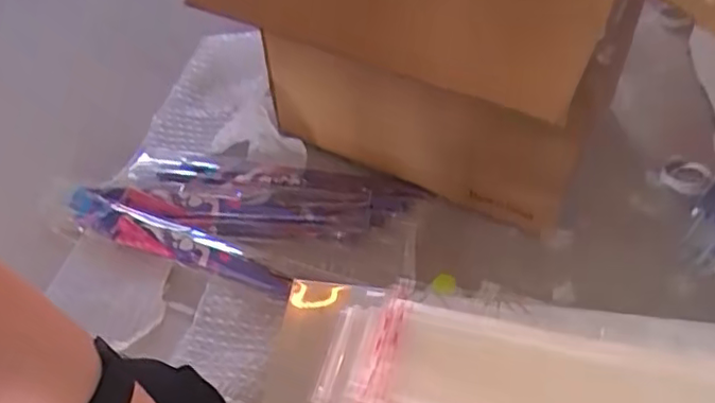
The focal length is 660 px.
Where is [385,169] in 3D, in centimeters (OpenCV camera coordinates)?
(5.3, -6.1, 123.7)

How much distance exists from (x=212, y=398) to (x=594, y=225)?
0.911m

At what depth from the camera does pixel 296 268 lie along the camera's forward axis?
1170 mm

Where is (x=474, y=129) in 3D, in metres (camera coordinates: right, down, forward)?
(0.184, -0.112, 1.028)

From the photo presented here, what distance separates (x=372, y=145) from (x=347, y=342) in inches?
26.14

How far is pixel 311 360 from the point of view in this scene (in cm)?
95.4

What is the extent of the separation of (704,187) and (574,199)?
0.732 feet

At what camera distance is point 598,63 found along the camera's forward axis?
844mm

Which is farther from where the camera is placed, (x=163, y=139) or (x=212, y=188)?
(x=163, y=139)

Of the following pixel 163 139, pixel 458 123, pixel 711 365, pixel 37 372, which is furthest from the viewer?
pixel 163 139

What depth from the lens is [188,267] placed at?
115.2 centimetres

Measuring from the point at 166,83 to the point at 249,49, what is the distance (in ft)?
0.676

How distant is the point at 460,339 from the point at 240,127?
88.0 centimetres

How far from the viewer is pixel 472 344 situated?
1.792 ft

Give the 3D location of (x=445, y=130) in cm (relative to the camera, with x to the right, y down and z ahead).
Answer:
(14.0, -11.3, 104.7)

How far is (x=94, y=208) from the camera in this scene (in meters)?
1.256

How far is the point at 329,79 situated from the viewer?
1.056 m

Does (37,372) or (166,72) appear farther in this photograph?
(166,72)

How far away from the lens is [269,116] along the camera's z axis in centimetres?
128.3

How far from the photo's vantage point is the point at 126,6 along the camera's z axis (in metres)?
1.568

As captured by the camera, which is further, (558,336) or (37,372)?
(558,336)

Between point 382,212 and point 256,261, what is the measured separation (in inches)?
9.58

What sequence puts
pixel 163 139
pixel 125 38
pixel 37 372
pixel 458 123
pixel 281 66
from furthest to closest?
1. pixel 125 38
2. pixel 163 139
3. pixel 281 66
4. pixel 458 123
5. pixel 37 372
